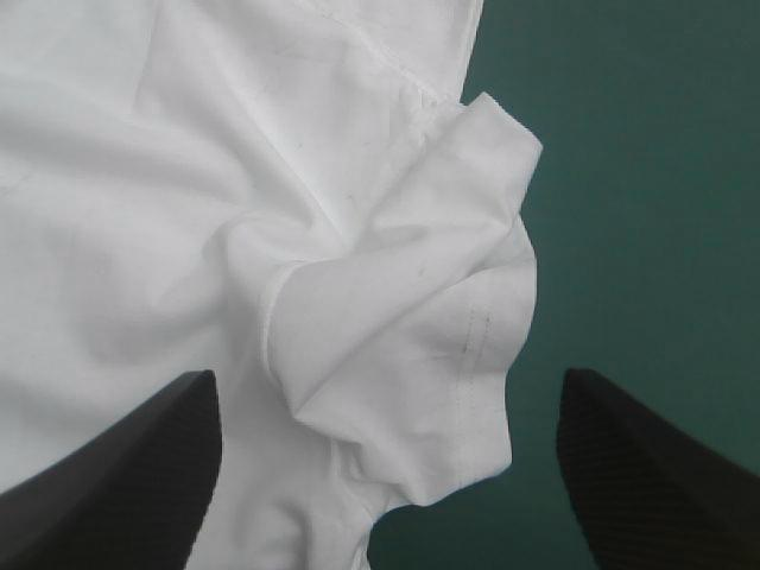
I need the distance between the fingertips and the bunched sleeve located at (416,344).
=> Approx. 10.0 cm.
